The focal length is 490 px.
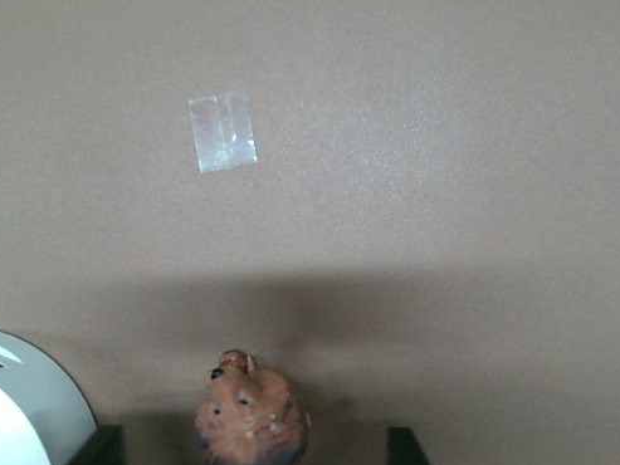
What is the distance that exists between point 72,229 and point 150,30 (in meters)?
0.089

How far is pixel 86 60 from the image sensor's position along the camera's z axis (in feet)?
0.660

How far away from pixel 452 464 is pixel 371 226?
0.106m

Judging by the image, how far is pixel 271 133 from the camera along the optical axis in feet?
0.659

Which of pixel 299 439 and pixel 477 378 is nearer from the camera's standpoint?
pixel 299 439

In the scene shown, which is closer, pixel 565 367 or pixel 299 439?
pixel 299 439

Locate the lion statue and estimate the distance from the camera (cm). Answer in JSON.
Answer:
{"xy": [249, 453], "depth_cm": 13.8}

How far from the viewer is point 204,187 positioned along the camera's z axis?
0.202 meters

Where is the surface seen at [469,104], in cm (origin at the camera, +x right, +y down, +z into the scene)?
(6.4, -5.1, 20.0)

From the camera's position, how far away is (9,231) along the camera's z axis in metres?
0.202

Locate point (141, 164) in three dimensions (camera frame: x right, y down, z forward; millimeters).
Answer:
(-70, -28, 201)

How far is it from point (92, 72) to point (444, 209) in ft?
0.512

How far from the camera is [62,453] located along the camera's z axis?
0.176m

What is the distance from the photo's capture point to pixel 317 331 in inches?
7.99

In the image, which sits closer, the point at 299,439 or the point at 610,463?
the point at 299,439

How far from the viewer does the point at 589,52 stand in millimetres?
200

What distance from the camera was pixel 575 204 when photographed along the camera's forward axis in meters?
0.201

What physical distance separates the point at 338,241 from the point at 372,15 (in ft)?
0.301
